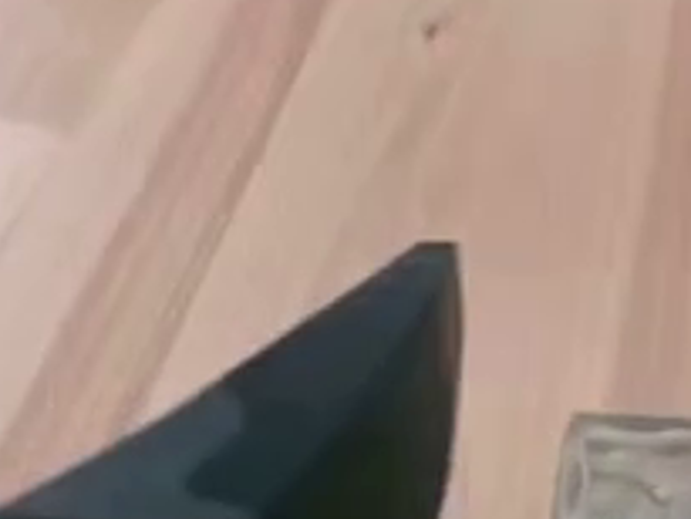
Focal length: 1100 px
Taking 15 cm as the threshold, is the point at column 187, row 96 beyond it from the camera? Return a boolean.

true

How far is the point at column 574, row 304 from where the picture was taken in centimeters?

25 cm

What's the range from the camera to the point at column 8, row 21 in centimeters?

31 cm

